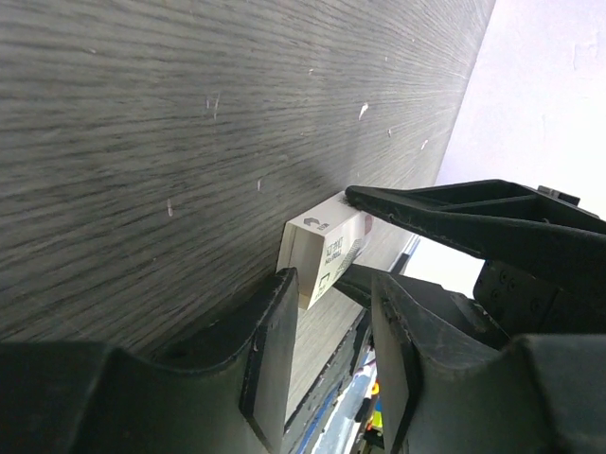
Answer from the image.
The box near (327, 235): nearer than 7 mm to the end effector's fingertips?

no

